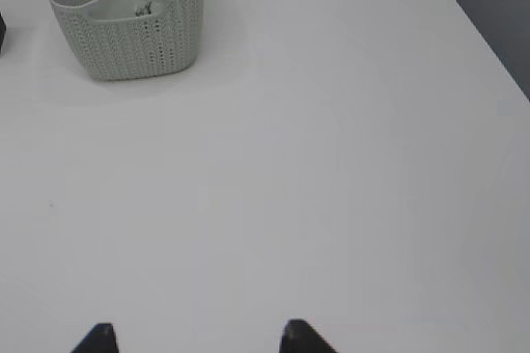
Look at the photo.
forward gap from the jaw tips along the gripper's axis to the basket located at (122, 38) (centimetres)	43.3
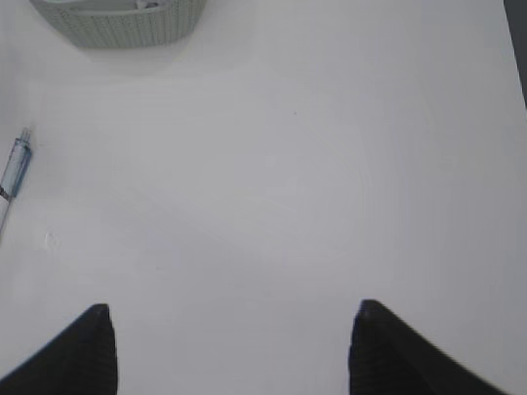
forward gap from the jaw tips along the gripper's axis to the pen holder located at (92, 23) (centimetres)	31.1
